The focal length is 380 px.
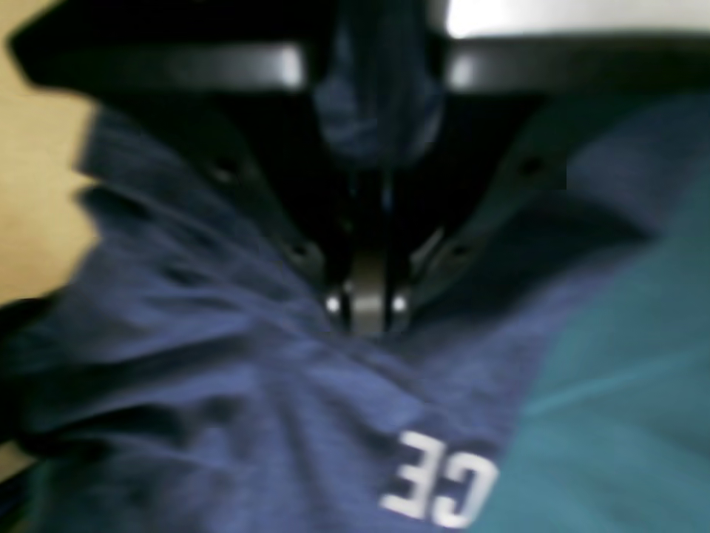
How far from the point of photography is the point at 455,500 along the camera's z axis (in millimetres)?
199

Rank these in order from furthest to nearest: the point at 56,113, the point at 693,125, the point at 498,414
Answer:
the point at 56,113
the point at 498,414
the point at 693,125

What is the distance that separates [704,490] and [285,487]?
0.202 m

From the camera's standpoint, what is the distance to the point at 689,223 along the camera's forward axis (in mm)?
151

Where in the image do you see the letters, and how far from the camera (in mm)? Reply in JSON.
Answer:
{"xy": [440, 484], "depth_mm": 195}

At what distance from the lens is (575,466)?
0.613ft

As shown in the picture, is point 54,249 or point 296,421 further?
point 54,249

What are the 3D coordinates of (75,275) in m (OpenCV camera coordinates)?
(-0.129, 0.004, 0.193)

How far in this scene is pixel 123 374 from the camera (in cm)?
19.5

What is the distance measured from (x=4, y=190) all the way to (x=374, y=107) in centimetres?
143.4

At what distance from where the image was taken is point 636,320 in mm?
165

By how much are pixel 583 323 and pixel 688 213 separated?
0.191 feet

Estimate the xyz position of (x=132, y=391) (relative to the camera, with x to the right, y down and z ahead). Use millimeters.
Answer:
(-103, 58, 191)

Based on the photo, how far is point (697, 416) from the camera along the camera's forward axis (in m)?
0.171

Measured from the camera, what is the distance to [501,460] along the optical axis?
7.61 inches

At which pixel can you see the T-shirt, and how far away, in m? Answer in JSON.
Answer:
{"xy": [237, 414], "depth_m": 0.191}

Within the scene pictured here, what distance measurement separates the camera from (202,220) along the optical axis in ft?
0.497

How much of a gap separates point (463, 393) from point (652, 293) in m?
0.091
